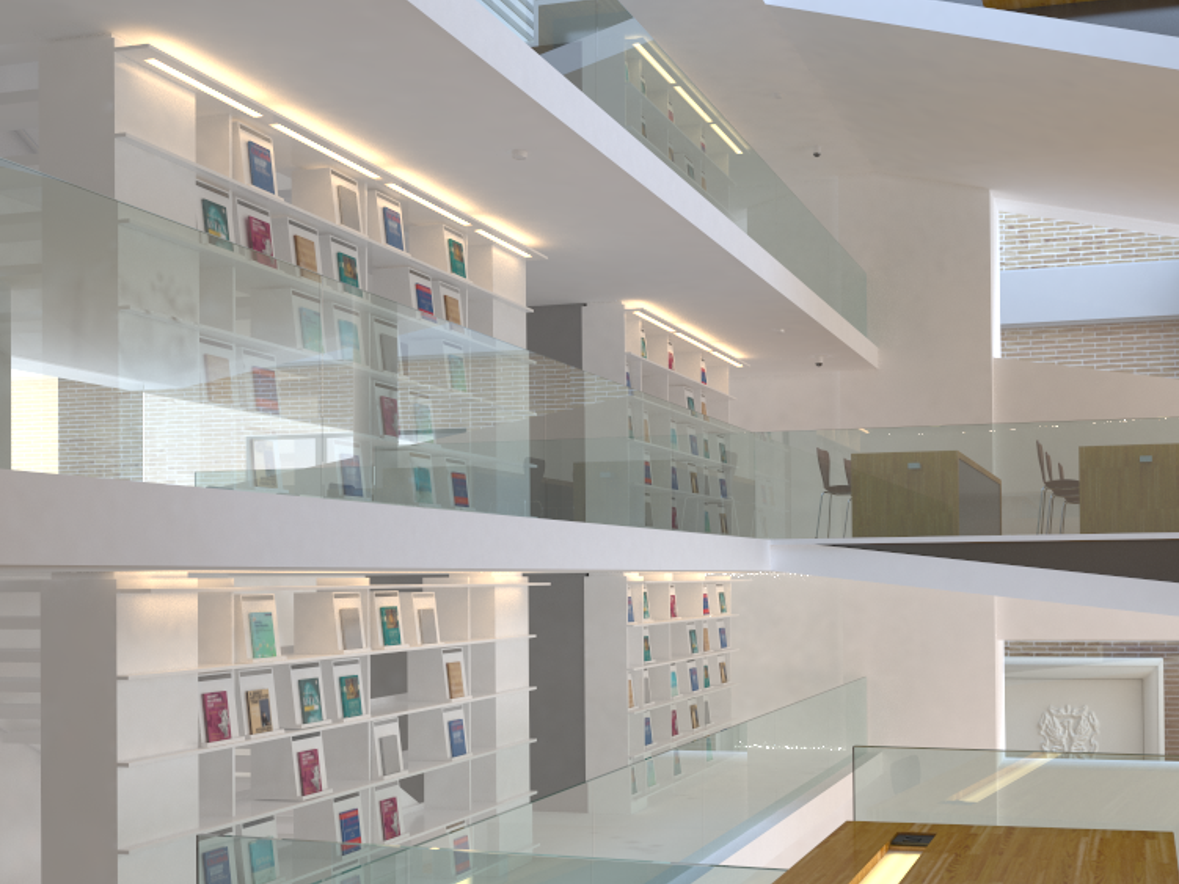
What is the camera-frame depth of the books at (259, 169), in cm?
617.1
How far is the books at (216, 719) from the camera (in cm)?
583.1
